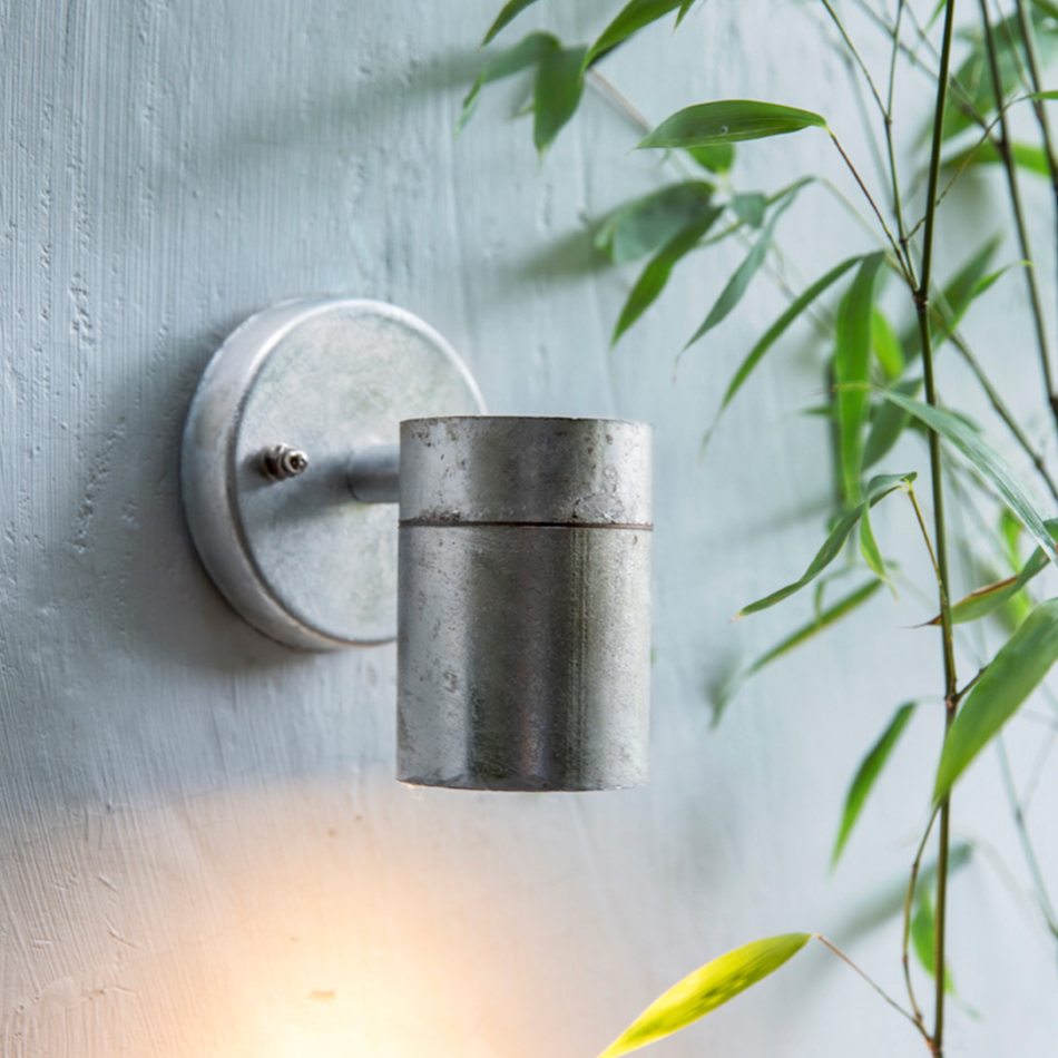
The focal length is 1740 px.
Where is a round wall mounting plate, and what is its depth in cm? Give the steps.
Location: (324, 420)
Edges: (274, 637), (344, 300)
Size in the image = √((344 − 274)² + (637 − 300)²) = 344 px
Actual size ≈ 9.0 cm
Distance from the camera = focal length × actual size ÷ size in the image = 1740 × 9.0 ÷ 344 = 45.5 cm
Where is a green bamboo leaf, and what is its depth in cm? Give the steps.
Location: (854, 371)
Edges: (848, 500), (868, 255)
Size in the image = √((868 − 848)² + (500 − 255)²) = 246 px
Actual size ≈ 7.6 cm
Distance from the camera = focal length × actual size ÷ size in the image = 1740 × 7.6 ÷ 246 = 53.8 cm
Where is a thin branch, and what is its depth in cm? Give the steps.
Location: (938, 507)
Edges: (938, 1052), (946, 8)
Size in the image = √((946 − 938)² + (1052 − 8)²) = 1044 px
Actual size ≈ 28.3 cm
Distance from the camera = focal length × actual size ÷ size in the image = 1740 × 28.3 ÷ 1044 = 47.2 cm
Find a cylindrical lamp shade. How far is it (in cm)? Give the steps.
Location: (525, 604)
Edges: (521, 787), (525, 420)
Size in the image = √((525 − 521)² + (787 − 420)²) = 367 px
Actual size ≈ 8.6 cm
Distance from the camera = focal length × actual size ÷ size in the image = 1740 × 8.6 ÷ 367 = 40.8 cm
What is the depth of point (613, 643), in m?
0.409
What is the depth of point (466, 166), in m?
0.518
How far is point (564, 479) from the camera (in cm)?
40.4
